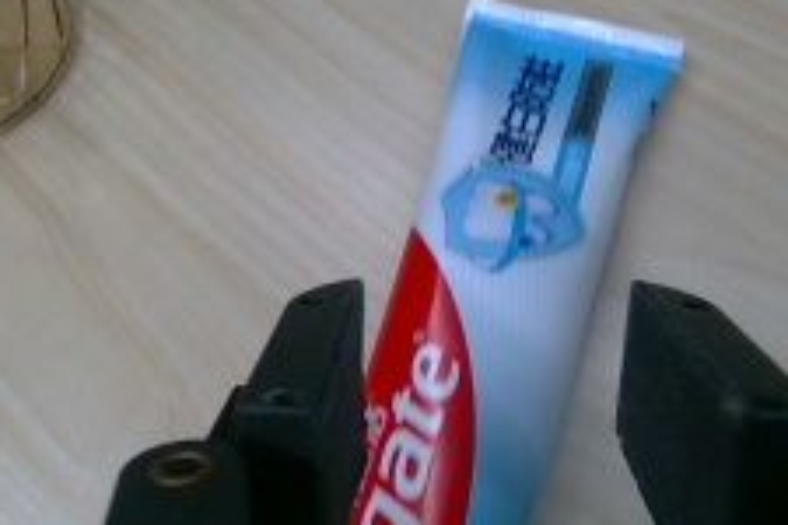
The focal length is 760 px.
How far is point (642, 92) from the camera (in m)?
0.194
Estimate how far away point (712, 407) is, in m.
0.075
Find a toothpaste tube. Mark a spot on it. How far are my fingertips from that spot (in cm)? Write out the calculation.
Where the fingertips would meet: at (479, 327), depth: about 11.2 cm
Toothpaste tube: at (562, 82), depth: about 19.2 cm
Ahead = object depth - fingertip depth = 19.2 - 11.2 = 8.0 cm
Right of the fingertips: about 2.7 cm
Down from the fingertips: about -5.7 cm
Distance = sqrt(ahead^2 + right^2 + down^2) = sqrt(8.0^2 + 2.7^2 + (-5.7)^2) = 10.2 cm
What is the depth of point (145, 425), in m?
0.184
